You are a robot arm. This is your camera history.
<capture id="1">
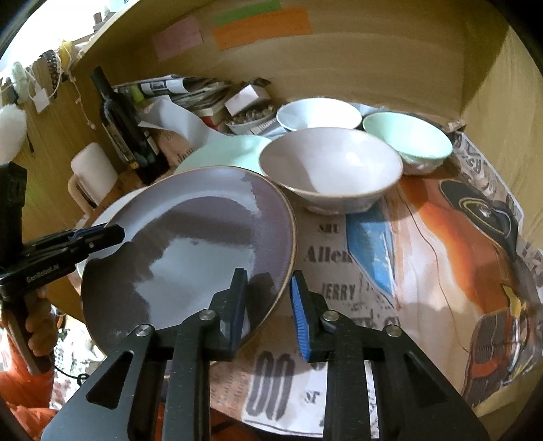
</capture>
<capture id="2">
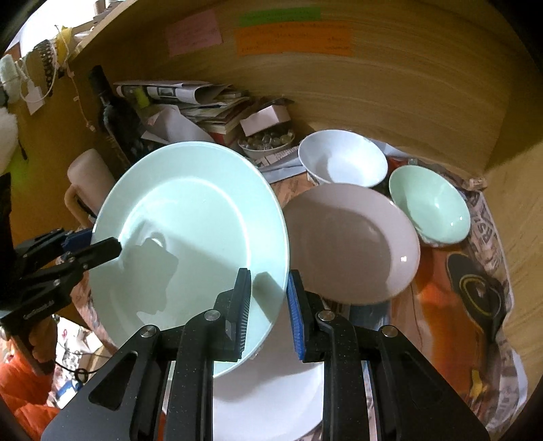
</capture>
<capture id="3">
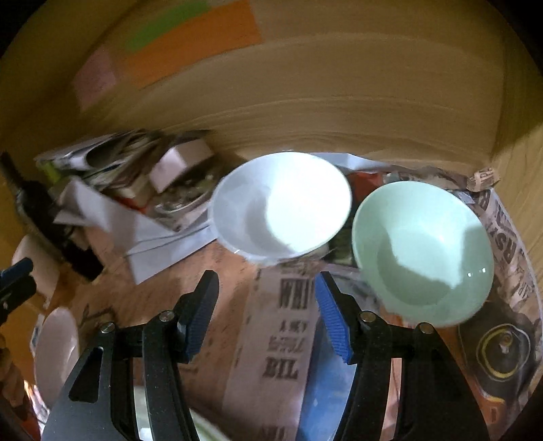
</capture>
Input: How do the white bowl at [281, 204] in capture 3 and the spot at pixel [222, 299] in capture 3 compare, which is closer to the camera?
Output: The spot at pixel [222, 299] in capture 3.
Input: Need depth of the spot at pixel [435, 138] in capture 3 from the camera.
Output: About 0.185 meters.
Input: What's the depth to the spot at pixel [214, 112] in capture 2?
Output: About 0.301 meters.
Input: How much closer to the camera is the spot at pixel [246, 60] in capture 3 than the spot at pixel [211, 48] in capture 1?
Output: 0.147 meters.
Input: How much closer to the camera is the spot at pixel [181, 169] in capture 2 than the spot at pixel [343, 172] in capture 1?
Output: 0.101 meters.
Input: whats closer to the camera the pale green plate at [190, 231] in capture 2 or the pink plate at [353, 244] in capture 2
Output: The pale green plate.
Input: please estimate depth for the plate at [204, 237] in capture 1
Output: About 0.174 meters.
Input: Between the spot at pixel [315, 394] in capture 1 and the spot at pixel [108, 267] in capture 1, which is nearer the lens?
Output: The spot at pixel [315, 394] in capture 1.
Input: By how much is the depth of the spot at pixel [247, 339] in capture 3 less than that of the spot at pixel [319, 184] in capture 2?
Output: 0.123 meters.
